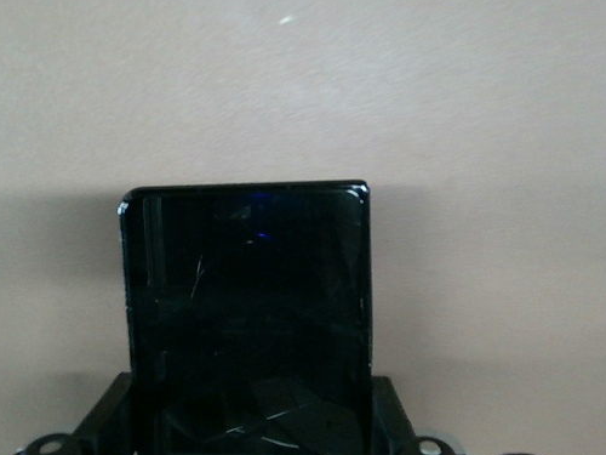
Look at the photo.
Please compare point (392, 97) and the long black phone at pixel (246, 333) and say which is nearer to the camera.
the long black phone at pixel (246, 333)
Please compare point (596, 252) and point (251, 306) and say which is nearer to the camera.
point (251, 306)
Please compare point (598, 307) and point (33, 15) and say which is nearer to the camera.
point (33, 15)
how far away is point (32, 261) from the camera in this shot
6.1 in
quick q: point (27, 204) under 10 in from the cam? Answer yes or no.
yes
Can you measure the long black phone at pixel (246, 333) to point (596, 252)?
5.1 in
